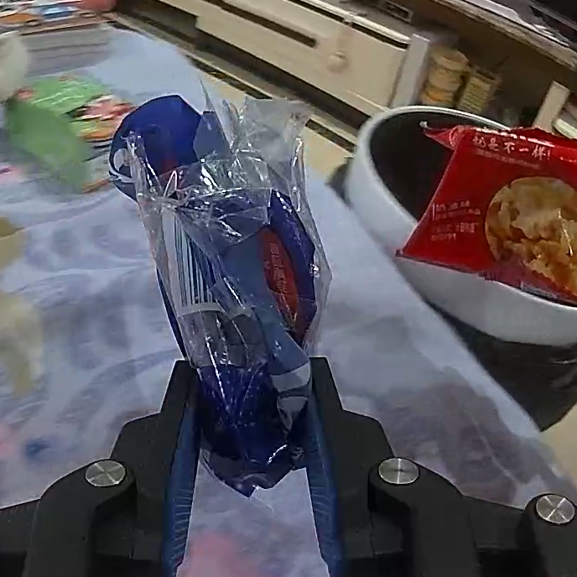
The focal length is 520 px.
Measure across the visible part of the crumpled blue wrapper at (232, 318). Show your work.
True size: about 8.5 cm
Endpoints: (203, 111), (256, 490)
Size in pixels = sqrt((256 - 203)^2 + (490 - 111)^2) = 383 px
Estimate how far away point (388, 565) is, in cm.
6.2
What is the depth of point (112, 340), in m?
0.187
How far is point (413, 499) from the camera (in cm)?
6.7
